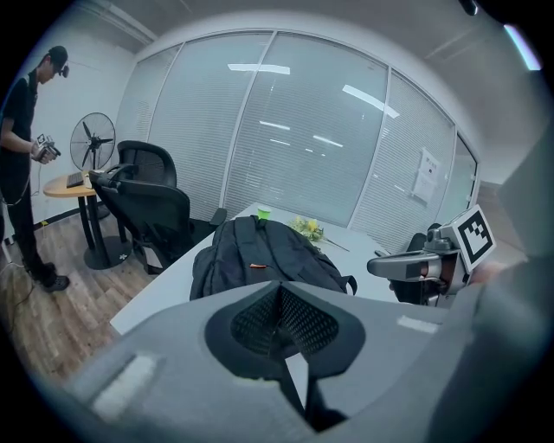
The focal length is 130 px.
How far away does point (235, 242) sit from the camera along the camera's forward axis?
0.347m

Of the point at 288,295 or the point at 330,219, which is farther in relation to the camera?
the point at 330,219

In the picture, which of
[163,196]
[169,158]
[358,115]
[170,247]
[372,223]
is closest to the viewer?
[163,196]

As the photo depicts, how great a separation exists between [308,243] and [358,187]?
31.52 inches

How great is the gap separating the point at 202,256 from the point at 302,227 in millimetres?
434

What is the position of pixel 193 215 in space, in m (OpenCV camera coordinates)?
(-0.788, -0.035, 1.093)

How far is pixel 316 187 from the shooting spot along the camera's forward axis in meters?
0.966

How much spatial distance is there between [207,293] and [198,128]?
125.7 cm

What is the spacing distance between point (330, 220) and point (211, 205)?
1.008 m

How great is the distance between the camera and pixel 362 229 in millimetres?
1016

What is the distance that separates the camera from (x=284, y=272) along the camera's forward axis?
0.291 m

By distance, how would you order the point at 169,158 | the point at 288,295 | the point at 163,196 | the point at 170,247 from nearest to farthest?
1. the point at 288,295
2. the point at 163,196
3. the point at 169,158
4. the point at 170,247

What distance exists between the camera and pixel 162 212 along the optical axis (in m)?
0.365

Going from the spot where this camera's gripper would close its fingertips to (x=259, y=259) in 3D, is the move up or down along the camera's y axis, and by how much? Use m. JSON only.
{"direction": "down", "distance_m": 0.045}

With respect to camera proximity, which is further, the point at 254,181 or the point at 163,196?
the point at 254,181

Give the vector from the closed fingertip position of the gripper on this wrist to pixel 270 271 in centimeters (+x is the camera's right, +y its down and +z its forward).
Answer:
(-2.3, 5.1, 14.3)

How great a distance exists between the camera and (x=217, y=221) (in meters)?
0.827

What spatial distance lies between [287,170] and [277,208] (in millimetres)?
297

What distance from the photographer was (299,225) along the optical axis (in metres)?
0.581

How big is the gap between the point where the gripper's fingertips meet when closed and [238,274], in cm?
16.9

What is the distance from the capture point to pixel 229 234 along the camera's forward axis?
1.199ft

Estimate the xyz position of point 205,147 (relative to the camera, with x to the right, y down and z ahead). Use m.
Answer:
(-0.595, -0.593, 0.912)

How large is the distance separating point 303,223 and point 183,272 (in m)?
0.484

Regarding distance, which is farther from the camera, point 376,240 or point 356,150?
point 376,240

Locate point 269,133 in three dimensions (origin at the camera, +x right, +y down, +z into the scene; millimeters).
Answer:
(-64, -642, 870)

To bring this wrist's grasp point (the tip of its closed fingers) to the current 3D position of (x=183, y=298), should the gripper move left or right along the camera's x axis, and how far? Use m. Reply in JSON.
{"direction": "left", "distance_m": 0.188}

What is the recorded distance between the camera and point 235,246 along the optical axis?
0.336 metres
